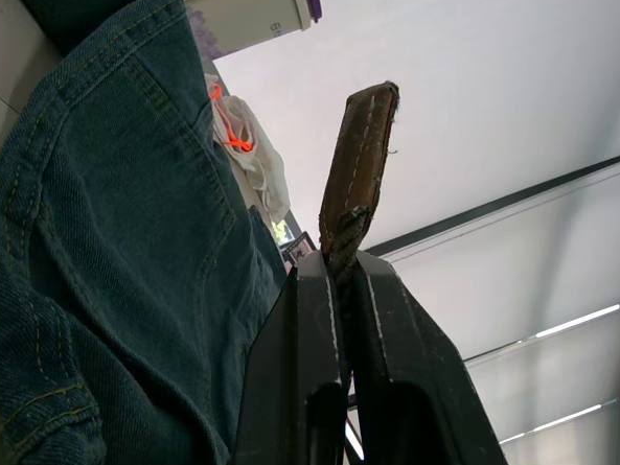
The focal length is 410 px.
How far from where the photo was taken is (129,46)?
0.723ft

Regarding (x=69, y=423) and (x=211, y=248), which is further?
(x=211, y=248)

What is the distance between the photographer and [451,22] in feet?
3.056

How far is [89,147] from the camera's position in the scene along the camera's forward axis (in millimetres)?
191

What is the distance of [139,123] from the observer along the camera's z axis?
22.4 centimetres

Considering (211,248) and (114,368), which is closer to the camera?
(114,368)

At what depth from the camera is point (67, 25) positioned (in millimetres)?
230

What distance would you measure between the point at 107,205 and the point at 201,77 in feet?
0.425

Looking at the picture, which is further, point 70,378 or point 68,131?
point 68,131

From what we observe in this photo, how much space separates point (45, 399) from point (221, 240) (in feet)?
0.634

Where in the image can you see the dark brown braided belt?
(359, 155)

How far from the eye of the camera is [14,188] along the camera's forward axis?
141 millimetres

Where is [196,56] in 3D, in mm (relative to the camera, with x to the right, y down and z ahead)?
(-76, -117, 274)

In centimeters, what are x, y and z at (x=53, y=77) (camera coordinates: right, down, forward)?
(-11.2, -6.7, 17.7)

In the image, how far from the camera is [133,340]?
17.7cm

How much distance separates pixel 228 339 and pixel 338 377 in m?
0.234

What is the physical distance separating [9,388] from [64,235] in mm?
63

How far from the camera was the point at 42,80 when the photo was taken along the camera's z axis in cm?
17.2
